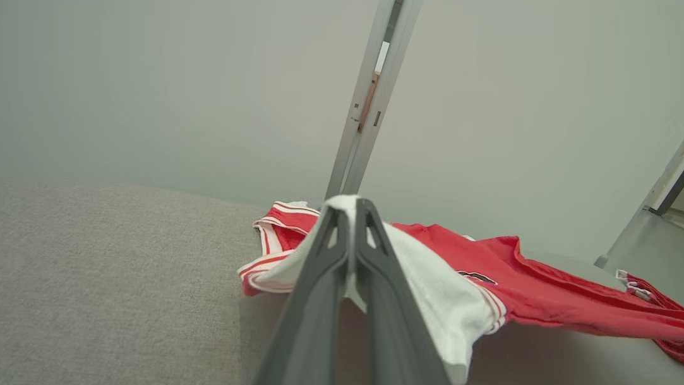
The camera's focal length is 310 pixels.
(1) Say the depth of the spot at pixel (588,181). Round it. Answer in a sentence.
Solution: The depth is 90 cm.
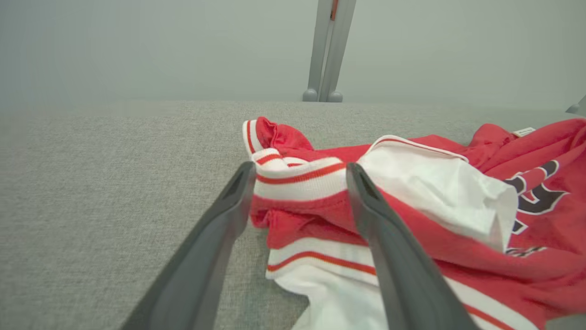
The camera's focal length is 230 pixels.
(2) Say the depth of the spot at pixel (149,58). Round it. Answer in a sentence.
Solution: The depth is 51 cm.
